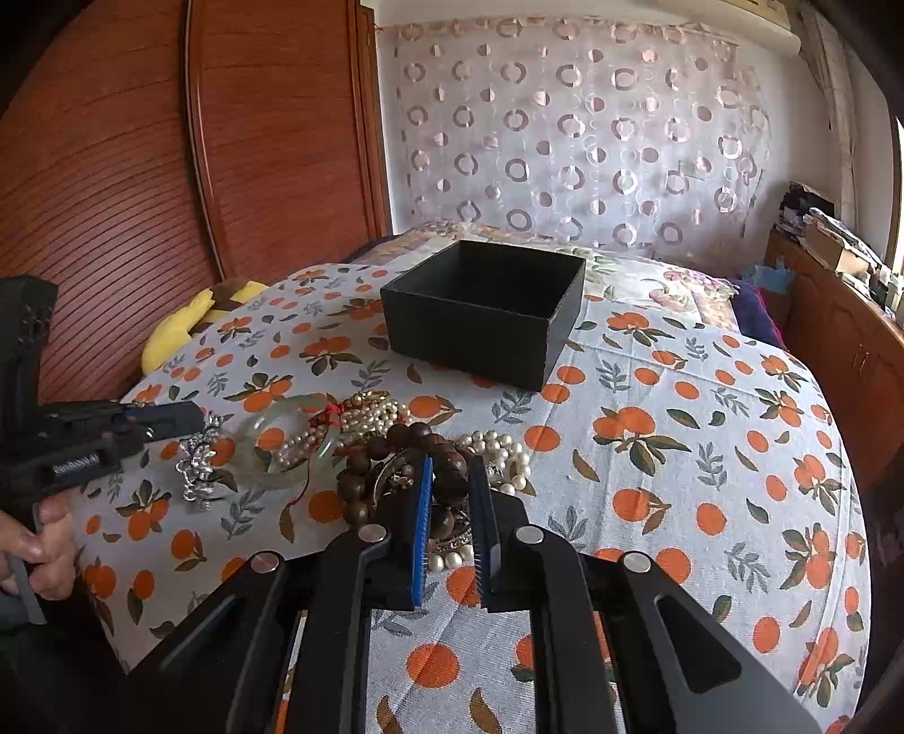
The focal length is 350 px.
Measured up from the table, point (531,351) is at 1.4 inches.
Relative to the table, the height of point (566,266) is 1.9 inches.
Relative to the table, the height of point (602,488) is 0.0 inches.
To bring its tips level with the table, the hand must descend 1.9 inches.
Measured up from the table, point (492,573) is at 3.1 inches.
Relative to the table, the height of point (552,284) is 1.2 inches.
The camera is 6.2 inches above the table.
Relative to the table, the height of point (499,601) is 3.1 inches.
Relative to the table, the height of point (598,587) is 3.1 inches.
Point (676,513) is 0.0 inches above the table.
